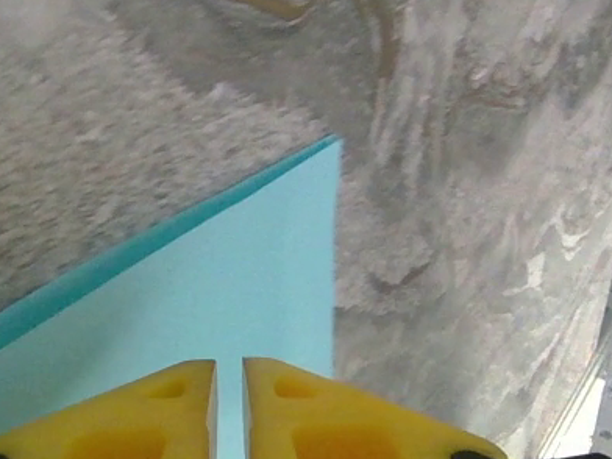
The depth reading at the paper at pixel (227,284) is 12.6 centimetres.
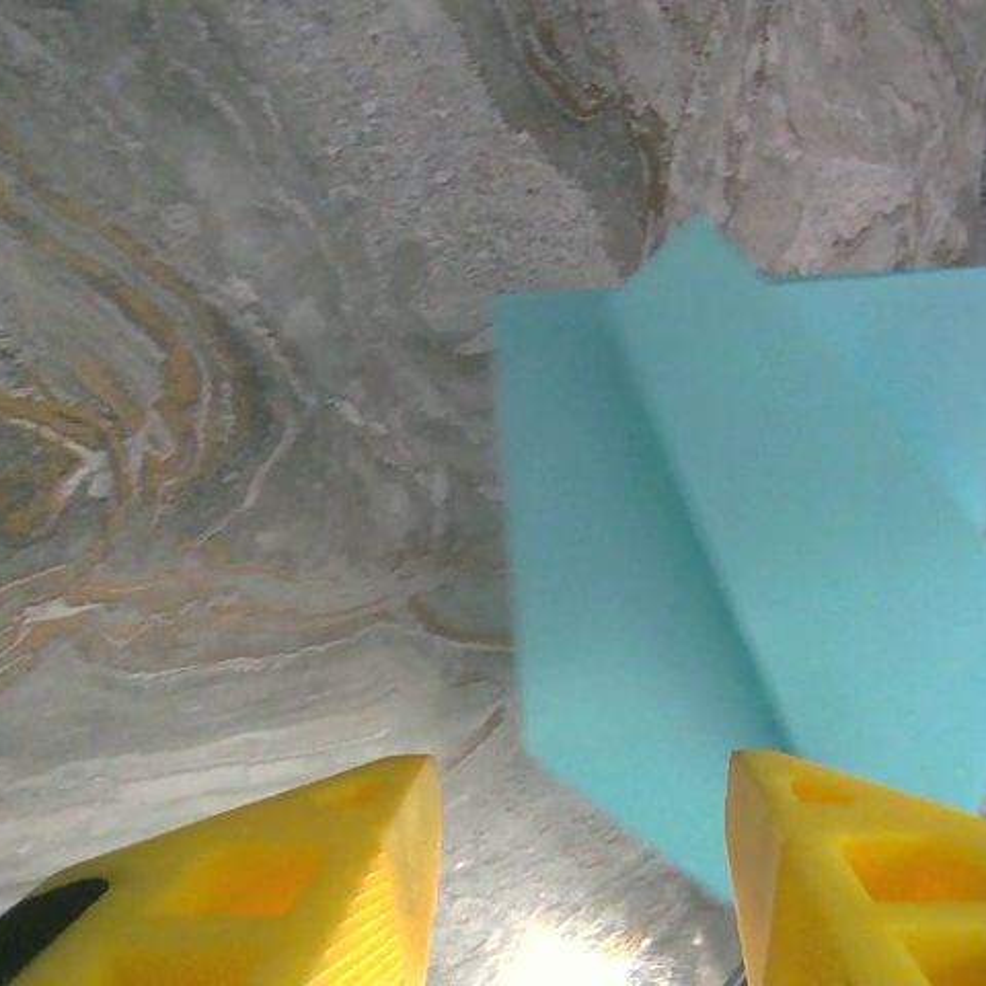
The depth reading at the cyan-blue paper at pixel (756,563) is 15.1 centimetres.
